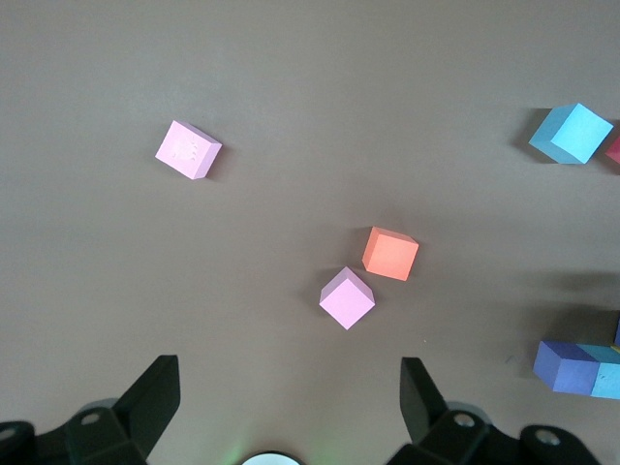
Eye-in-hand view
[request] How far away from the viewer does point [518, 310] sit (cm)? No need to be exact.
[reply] 63
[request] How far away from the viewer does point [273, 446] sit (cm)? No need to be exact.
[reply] 70
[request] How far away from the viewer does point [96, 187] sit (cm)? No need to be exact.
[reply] 61
